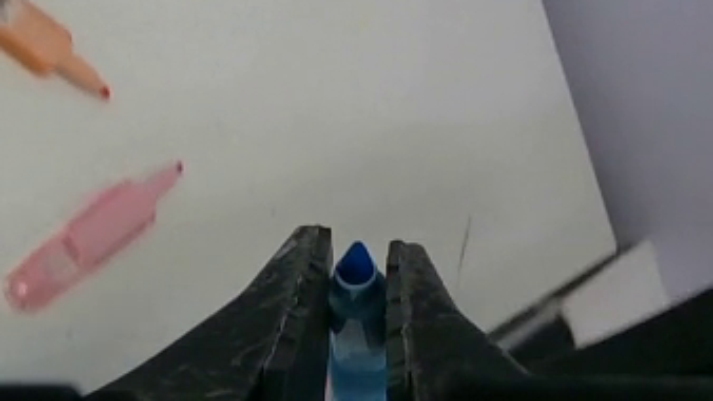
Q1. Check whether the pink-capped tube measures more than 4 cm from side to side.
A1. No.

